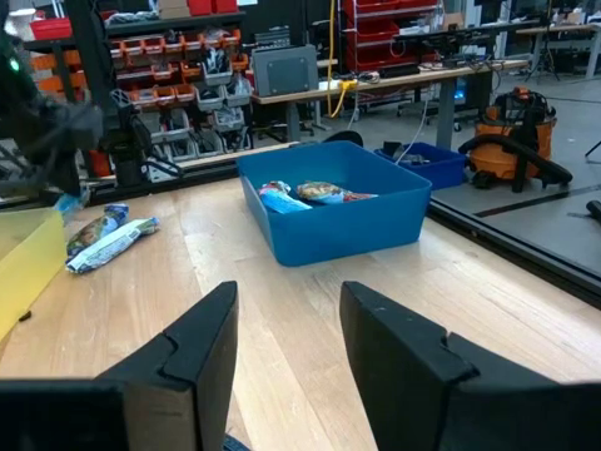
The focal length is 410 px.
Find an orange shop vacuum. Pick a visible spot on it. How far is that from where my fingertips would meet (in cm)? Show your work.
Where the fingertips would meet: pixel (289, 296), depth: about 10.9 cm
Orange shop vacuum: pixel (508, 148), depth: about 234.6 cm
Forward = object depth - fingertip depth = 234.6 - 10.9 = 223.7 cm
Right of the fingertips: about 149.3 cm
Down from the fingertips: about -47.5 cm
Distance = sqrt(forward^2 + right^2 + down^2) = sqrt(223.7^2 + 149.3^2 + (-47.5)^2) = 273.1 cm
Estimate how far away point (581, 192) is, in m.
2.327
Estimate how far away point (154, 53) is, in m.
1.936
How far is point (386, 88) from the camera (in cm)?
241.1
